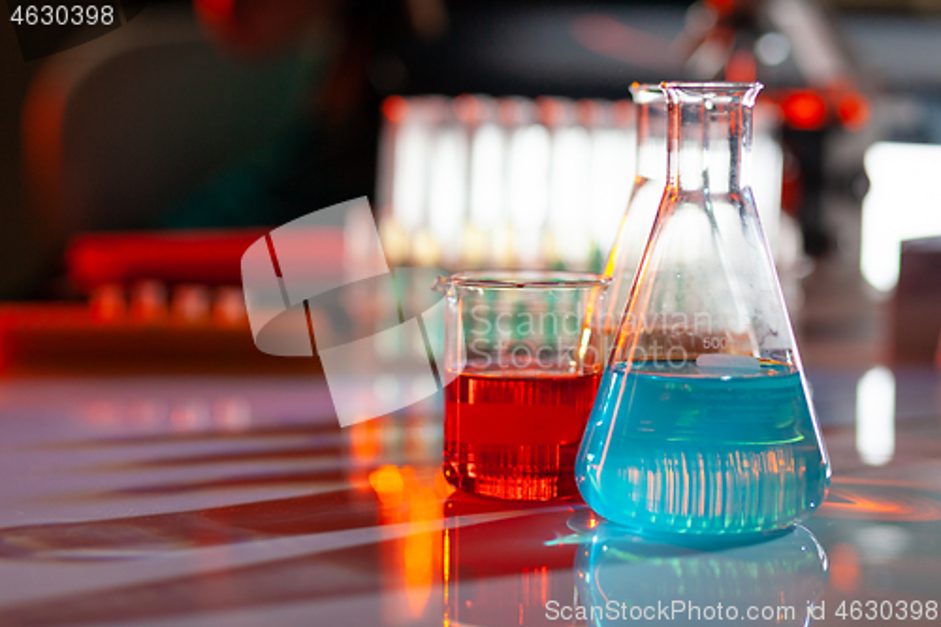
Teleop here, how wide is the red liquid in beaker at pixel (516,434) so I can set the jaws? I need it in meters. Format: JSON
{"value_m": 0.065}

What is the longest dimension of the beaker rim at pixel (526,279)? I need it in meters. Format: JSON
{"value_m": 0.076}

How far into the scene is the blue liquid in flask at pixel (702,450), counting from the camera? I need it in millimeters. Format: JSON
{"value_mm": 520}

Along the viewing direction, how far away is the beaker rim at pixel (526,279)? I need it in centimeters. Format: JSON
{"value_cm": 63.6}

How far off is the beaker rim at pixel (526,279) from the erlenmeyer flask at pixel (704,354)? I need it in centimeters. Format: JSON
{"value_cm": 11.5}

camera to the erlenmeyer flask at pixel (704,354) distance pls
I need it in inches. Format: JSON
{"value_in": 21.6}

